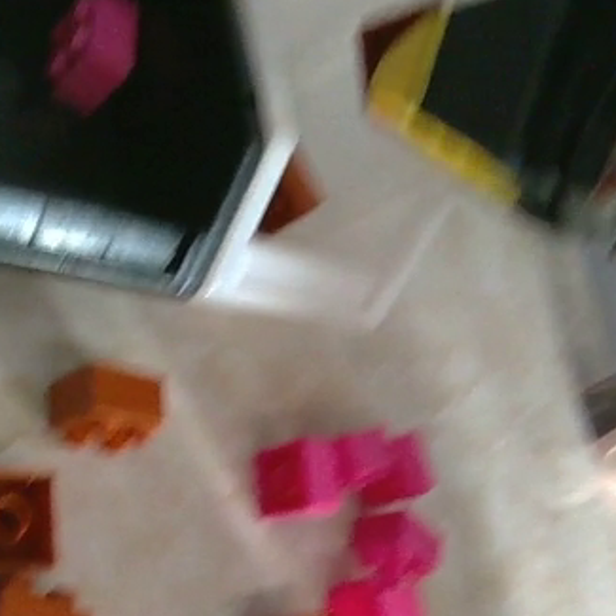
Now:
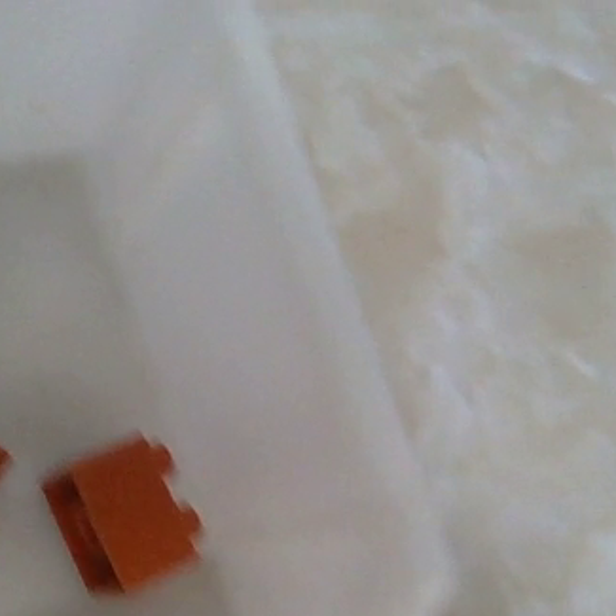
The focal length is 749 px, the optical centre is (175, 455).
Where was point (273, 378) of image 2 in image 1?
[379, 137]
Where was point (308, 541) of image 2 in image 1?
[379, 211]
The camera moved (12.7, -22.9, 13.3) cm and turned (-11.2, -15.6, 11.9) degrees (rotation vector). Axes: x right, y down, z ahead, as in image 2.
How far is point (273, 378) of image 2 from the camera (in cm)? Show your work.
Match in image 1: (379, 137)
Lens distortion: small
Corrected for the turn = (379, 137) rotated by (11.2, 15.6, -11.9) degrees = (555, -178)
Shift in y = -178 − 378 = -556 px
Pixels from centre = -178 − 455 = -633 px
Depth = (focal length × move down − pixels from centre × move ahead) / shift = (749 × (-22.9) − (-633) × 13.3) / (-556) = (-17152.1 − (-8418.9)) / (-556) = -8733.2 / (-556) = 15.7 cm
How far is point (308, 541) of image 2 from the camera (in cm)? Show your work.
Match in image 1: (379, 211)
Lens distortion: small
Corrected for the turn = (379, 211) rotated by (11.2, 15.6, -11.9) degrees = (568, -78)
Shift in y = -78 − 541 = -619 px
Pixels from centre = -78 − 455 = -533 px
Depth = (focal length × move down − pixels from centre × move ahead) / shift = (749 × (-22.9) − (-533) × 13.3) / (-619) = (-17152.1 − (-7088.9)) / (-619) = -10063.2 / (-619) = 16.3 cm
